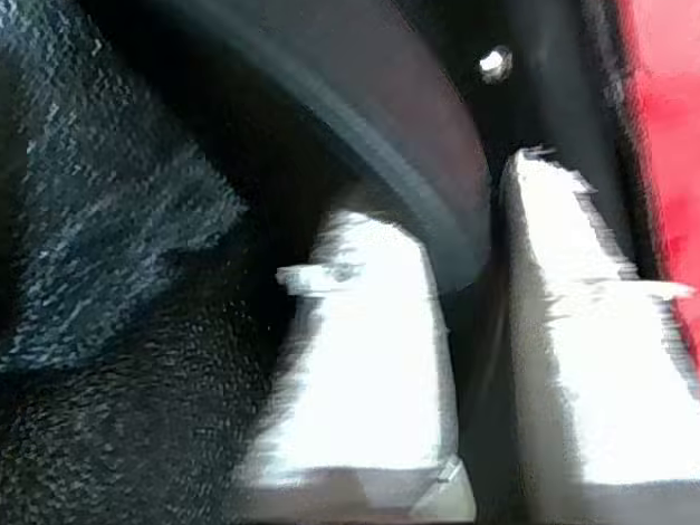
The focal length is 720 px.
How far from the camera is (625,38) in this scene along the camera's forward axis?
0.19 metres

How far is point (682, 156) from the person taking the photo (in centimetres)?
21.1

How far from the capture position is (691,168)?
0.701 ft

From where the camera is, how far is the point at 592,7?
17.3 centimetres

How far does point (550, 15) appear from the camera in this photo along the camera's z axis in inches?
6.77

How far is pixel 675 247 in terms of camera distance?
8.70 inches

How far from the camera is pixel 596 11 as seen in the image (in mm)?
174
